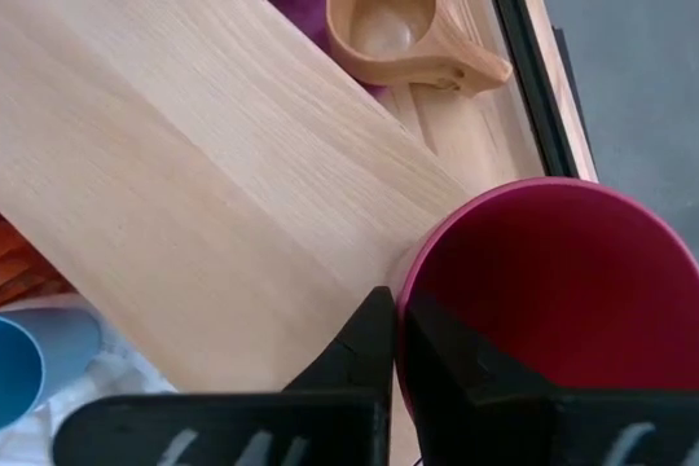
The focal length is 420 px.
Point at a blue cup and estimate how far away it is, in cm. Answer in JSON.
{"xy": [14, 354], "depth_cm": 33.3}
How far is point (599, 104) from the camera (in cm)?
123.3
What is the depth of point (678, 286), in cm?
10.6
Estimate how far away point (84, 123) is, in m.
0.242
